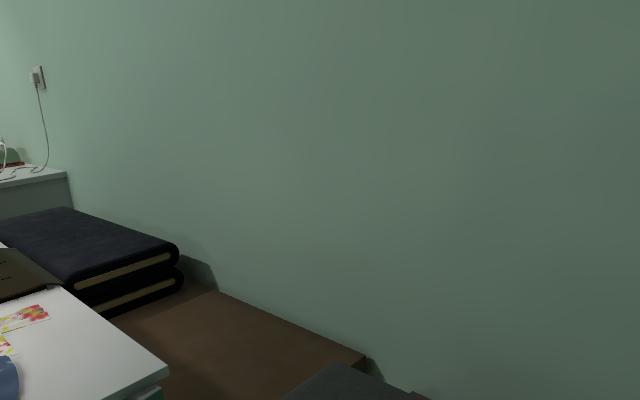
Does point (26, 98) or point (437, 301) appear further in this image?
point (26, 98)

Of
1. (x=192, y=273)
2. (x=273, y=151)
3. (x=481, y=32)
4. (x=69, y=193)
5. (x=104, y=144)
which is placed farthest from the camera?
(x=69, y=193)

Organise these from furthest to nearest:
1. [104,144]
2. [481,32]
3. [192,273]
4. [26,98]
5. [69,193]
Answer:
1. [26,98]
2. [69,193]
3. [104,144]
4. [192,273]
5. [481,32]

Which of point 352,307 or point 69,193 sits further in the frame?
point 69,193

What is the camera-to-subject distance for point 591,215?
0.52m

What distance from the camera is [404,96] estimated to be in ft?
2.14

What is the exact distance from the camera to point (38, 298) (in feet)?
2.63

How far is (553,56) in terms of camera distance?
19.97 inches

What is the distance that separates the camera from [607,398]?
55.1 cm

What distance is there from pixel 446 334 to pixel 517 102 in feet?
1.15

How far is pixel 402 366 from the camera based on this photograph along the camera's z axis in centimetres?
77.5

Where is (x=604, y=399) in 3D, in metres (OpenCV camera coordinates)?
(0.338, 0.237, 0.554)

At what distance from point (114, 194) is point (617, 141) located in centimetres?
140.5

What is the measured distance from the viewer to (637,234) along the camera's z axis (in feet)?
1.61

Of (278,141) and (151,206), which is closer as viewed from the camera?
(278,141)

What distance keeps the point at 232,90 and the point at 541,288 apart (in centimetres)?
65.8

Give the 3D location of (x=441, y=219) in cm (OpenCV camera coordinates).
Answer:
(17.1, 2.7, 65.5)

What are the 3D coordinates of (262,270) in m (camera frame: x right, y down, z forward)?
(-0.124, 0.152, 1.002)

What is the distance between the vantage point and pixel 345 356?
81.6 centimetres

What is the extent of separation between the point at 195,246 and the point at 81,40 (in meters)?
0.75

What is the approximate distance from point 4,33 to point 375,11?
1956 mm

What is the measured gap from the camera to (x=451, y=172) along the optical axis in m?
0.63

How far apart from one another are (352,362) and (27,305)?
554mm
